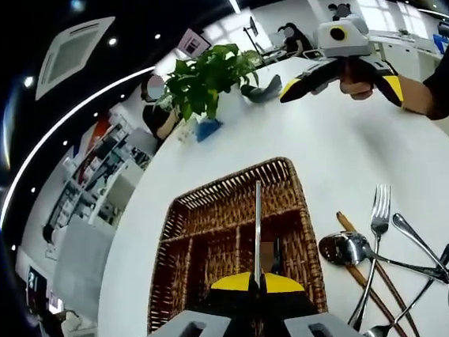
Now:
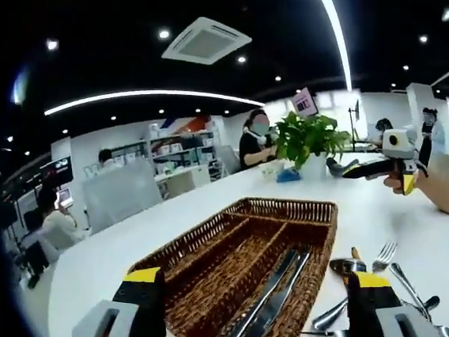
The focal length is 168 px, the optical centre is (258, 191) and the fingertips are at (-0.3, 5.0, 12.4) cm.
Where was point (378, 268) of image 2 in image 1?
[379, 233]
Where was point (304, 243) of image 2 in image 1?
[274, 233]
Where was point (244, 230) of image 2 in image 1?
[198, 254]
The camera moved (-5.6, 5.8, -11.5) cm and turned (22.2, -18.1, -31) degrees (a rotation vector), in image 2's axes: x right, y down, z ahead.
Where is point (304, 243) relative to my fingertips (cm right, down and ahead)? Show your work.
Same point in image 1: (274, 233)
Lens distortion: small
Corrected for the turn = (274, 233) rotated by (-22.2, 18.1, 31) degrees = (286, 337)
Shift in y = 337 − 243 = 94 px
Pixels from centre = 337 − 191 = 146 px
Depth = (focal length × move down − pixels from centre × move ahead) / shift = (168 × 5.8 − 146 × (-11.5)) / 94 = (974.4 − (-1679)) / 94 = 2653.4 / 94 = 28.2 cm
Right of the camera ≈ 8.3 cm
Down from the camera ≈ 9.2 cm
From the fingertips = (right, down, depth) − fingertips = (8.3, 9.2, 28.2) − (-0.3, 5.0, 12.4) = (8.6, 4.2, 15.8) cm
If I closed now, would that point be between the fingertips? no
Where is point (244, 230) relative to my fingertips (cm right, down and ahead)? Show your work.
Same point in image 1: (198, 254)
Lens distortion: small
Corrected for the turn = (198, 254) rotated by (-22.2, 18.1, 31) degrees = (201, 296)
Shift in y = 296 − 230 = 66 px
Pixels from centre = 296 − 191 = 105 px
Depth = (focal length × move down − pixels from centre × move ahead) / shift = (168 × 5.8 − 105 × (-11.5)) / 66 = (974.4 − (-1207.5)) / 66 = 2181.9 / 66 = 33.1 cm
Right of the camera = (x − centre x) × depth / focal length = (244 − 258) × 33.1 / 168 = -2.8 cm
Down from the camera = (y − centre y) × depth / focal length = (230 − 191) × 33.1 / 168 = 7.7 cm
From the fingertips = (right, down, depth) − fingertips = (-2.8, 7.7, 33.1) − (-0.3, 5.0, 12.4) = (-2.5, 2.7, 20.7) cm
If I closed now, would that point be between the fingertips? no
